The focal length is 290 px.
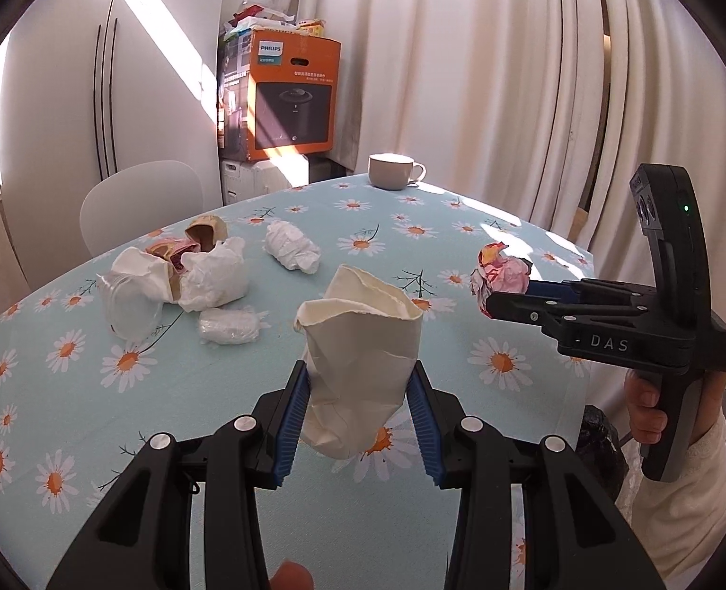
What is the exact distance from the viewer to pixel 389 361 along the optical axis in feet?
0.36

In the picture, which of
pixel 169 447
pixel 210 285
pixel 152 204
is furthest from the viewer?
pixel 152 204

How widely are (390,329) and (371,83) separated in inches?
49.09

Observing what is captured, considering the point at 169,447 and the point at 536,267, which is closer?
the point at 169,447

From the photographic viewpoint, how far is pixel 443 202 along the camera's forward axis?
584mm

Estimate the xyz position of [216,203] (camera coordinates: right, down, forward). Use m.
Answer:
(-0.664, -0.420, 1.168)

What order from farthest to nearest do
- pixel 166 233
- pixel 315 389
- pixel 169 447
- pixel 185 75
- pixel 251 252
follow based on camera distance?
1. pixel 185 75
2. pixel 166 233
3. pixel 251 252
4. pixel 315 389
5. pixel 169 447

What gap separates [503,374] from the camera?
0.22 m

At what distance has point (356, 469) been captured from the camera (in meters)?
0.15

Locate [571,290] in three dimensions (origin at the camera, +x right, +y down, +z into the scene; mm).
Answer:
(157, -4, 179)

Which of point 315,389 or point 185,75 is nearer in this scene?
point 315,389

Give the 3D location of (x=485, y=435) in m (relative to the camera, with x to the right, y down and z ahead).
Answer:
(0.035, 0.040, 0.072)

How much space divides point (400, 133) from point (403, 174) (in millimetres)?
574

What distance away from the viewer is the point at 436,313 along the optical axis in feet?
0.91

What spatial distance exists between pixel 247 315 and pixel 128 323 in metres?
0.12

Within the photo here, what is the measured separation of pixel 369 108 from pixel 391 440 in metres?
1.24

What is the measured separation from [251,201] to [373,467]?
498mm

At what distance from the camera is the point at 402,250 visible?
377mm

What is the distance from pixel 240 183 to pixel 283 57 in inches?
21.52

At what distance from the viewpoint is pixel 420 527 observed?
121mm

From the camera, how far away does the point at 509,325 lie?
10.67 inches

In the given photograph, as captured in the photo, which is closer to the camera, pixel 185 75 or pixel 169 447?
pixel 169 447

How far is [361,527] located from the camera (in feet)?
0.40
